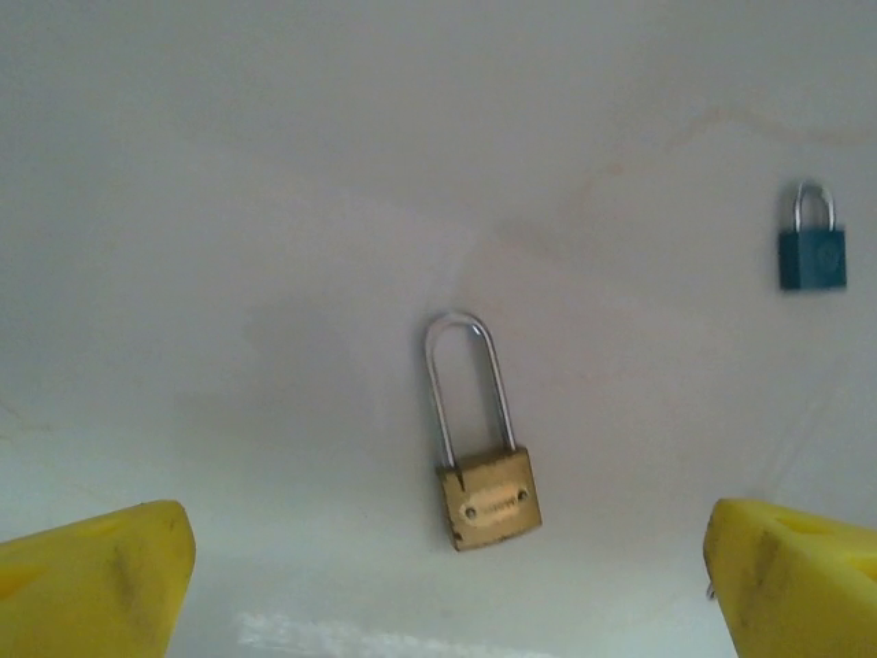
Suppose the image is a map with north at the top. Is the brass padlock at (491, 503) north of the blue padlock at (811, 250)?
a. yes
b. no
b.
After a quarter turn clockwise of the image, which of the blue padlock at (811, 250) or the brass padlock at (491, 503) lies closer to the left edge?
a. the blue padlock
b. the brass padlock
b.
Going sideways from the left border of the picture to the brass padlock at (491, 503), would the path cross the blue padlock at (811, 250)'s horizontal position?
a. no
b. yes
a.
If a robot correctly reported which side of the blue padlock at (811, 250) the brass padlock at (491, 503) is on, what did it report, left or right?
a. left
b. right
a.
